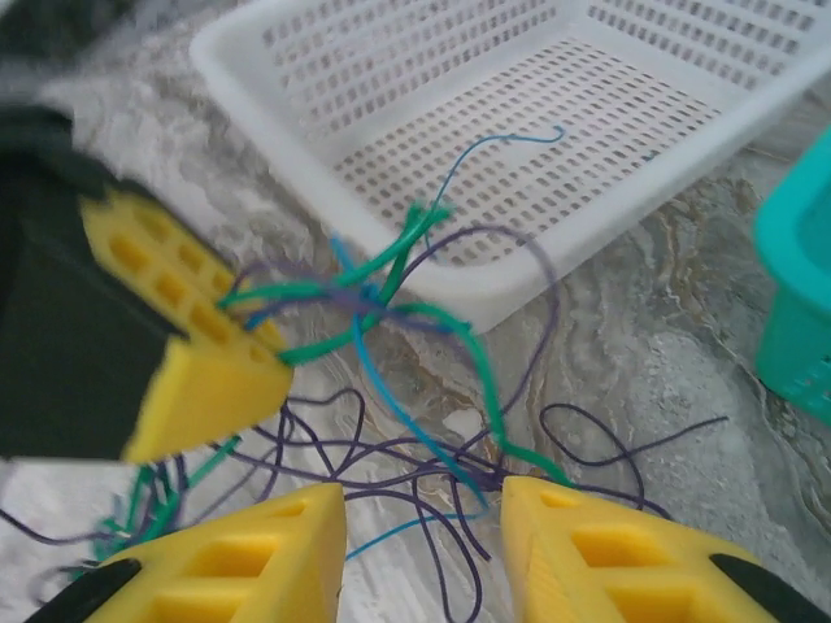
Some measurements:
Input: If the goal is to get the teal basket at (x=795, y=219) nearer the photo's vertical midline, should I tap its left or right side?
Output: right
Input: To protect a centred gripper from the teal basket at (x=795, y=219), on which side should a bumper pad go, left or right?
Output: right
